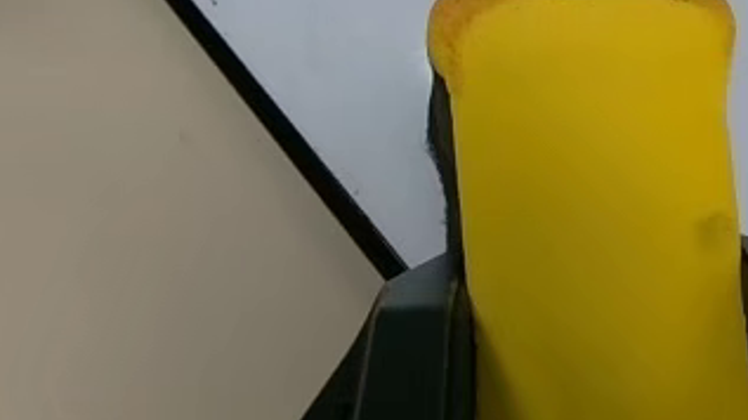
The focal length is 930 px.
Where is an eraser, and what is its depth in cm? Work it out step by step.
Location: (602, 267)
Edges: (468, 299), (739, 281)
Size in the image = √((739 - 468)² + (299 - 281)²) = 272 px
Real size ≈ 2.6 cm
Depth = focal length · real size / size in the image = 930 · 2.6 / 272 = 8.9 cm
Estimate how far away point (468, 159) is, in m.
0.094
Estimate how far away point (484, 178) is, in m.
0.092
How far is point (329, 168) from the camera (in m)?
0.186
